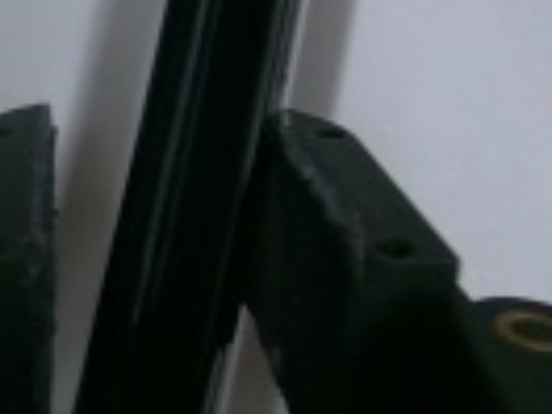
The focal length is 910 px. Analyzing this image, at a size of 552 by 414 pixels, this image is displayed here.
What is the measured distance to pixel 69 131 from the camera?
0.317ft

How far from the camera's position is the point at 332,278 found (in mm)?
78

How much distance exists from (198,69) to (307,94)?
0.025 metres

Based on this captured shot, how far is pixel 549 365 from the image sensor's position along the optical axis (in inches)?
2.79

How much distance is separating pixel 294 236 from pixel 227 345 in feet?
0.039

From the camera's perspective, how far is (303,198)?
82 millimetres

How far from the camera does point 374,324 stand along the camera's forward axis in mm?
76

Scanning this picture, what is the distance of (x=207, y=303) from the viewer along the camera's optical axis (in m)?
0.086

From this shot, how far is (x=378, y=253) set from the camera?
7.4 cm

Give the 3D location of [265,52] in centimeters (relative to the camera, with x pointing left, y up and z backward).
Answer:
(0.1, 1.6, -9.5)

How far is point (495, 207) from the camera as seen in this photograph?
0.123 m

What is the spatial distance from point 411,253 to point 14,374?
33 mm

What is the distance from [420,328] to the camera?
7.6 cm

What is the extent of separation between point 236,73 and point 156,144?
0.037ft

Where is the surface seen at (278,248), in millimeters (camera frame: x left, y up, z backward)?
(0, -4, -87)

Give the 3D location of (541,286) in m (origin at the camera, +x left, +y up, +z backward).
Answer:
(-0.032, -0.009, -0.125)

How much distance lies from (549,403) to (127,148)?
0.160ft
